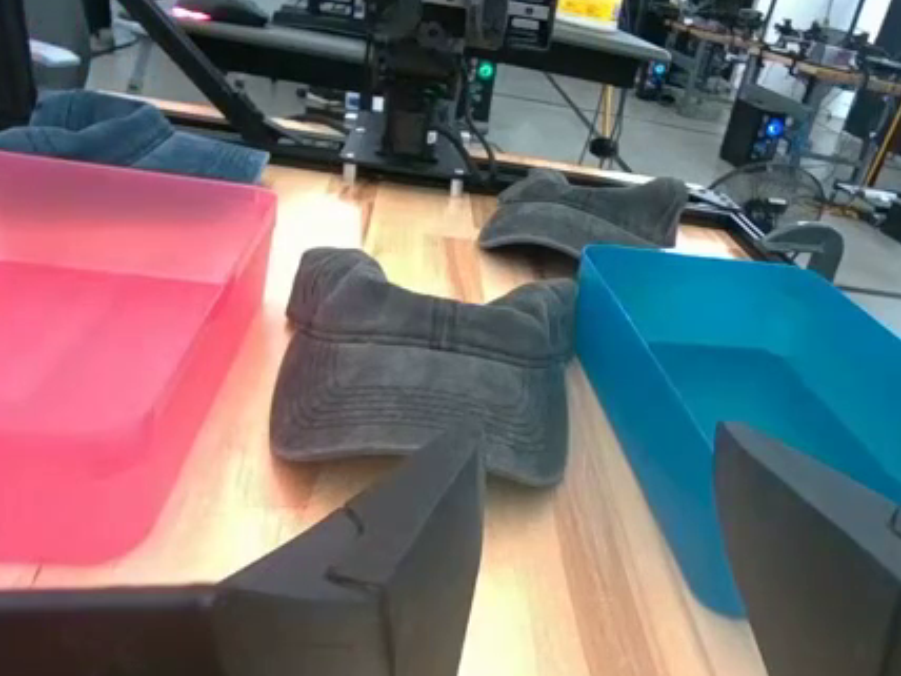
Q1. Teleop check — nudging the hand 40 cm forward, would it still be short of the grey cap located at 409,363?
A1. nope

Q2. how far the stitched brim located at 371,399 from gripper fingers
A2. roughly 21.1 cm

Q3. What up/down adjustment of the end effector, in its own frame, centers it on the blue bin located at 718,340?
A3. down: 13.1 cm

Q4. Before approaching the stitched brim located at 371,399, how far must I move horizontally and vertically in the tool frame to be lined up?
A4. left: 8.6 cm and down: 7.8 cm

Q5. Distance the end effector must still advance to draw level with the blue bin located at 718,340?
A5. roughly 38.5 cm

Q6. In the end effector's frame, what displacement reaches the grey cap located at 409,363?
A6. left: 7.3 cm, down: 7.1 cm and forward: 19.9 cm

